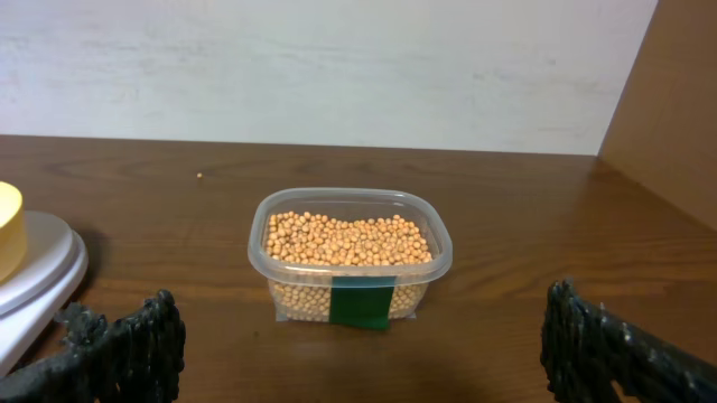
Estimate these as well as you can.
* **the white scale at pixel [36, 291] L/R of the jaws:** left
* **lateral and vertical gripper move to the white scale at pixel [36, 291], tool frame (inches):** left by 9.3, down by 4.0
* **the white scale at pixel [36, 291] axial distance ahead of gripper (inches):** 5.5
